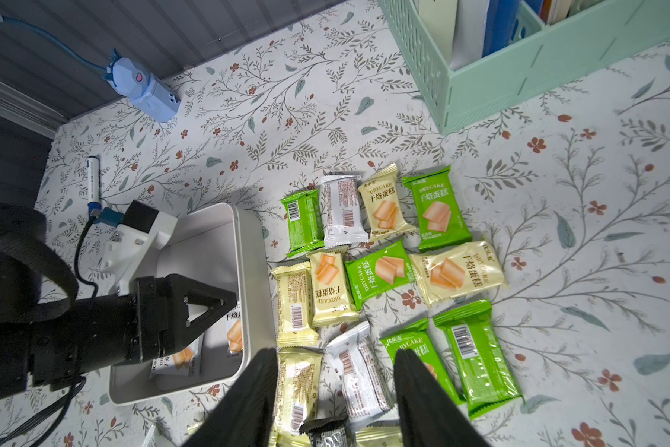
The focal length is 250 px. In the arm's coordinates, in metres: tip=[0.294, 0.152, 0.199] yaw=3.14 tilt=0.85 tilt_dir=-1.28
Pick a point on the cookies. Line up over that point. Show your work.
Cookies: pixel (377, 271)
Where the gripper would land: (394, 332)
Gap right in the image ≈ -0.013 m
Gap up in the image ≈ 0.059 m
Image right, in the arm's axes = (cos(yaw), sin(yaw)) = (cos(3.14), sin(3.14)) = (-1.000, 0.002)
Image up, in the arm's axes = (-sin(yaw), cos(yaw)) = (-0.002, -1.000)
Move = gap right · image right + gap up · image up = -0.013 · (-1.000, 0.002) + 0.059 · (-0.002, -1.000) = (0.013, -0.059) m
Goal = tip + move = (0.294, 0.152) + (0.013, -0.059) = (0.307, 0.093) m
Length of the move = √(0.013² + (-0.059)²) = 0.060 m
Lined up to begin with (within 0.02 m)? 0.060 ≥ 0.02, so no
